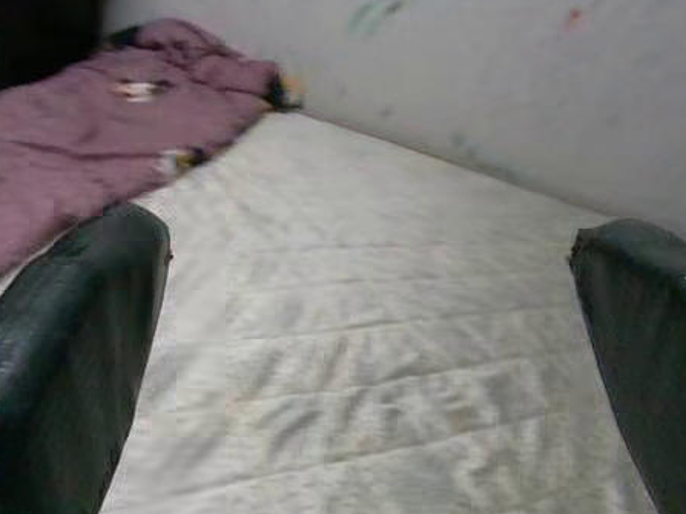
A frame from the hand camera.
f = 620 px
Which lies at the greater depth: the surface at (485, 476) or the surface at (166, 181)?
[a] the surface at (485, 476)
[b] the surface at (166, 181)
b
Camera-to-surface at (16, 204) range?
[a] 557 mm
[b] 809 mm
b
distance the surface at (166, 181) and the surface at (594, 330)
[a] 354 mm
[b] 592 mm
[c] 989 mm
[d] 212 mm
c
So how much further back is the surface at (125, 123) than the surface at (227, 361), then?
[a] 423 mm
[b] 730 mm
a
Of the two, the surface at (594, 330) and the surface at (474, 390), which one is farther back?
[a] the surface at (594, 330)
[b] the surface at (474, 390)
b
